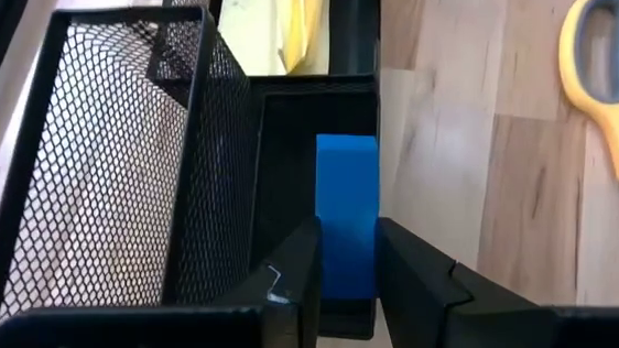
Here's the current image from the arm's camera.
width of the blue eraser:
0.6 inches
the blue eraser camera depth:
3.8 inches
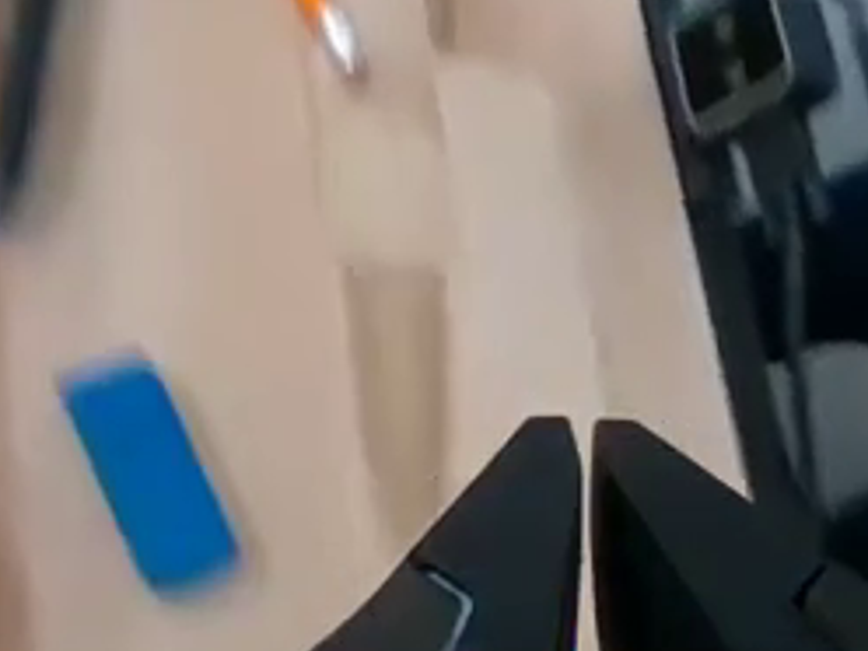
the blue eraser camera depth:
9.9 inches
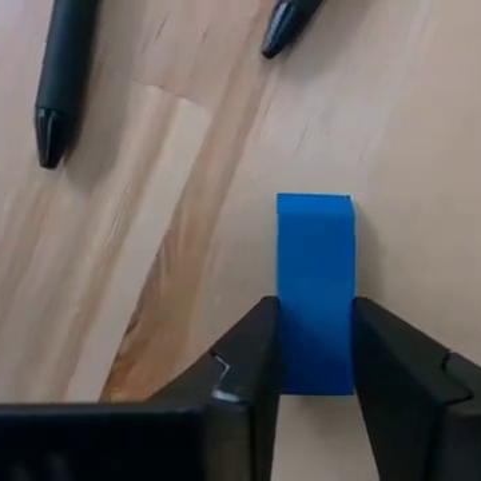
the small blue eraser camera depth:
4.0 inches
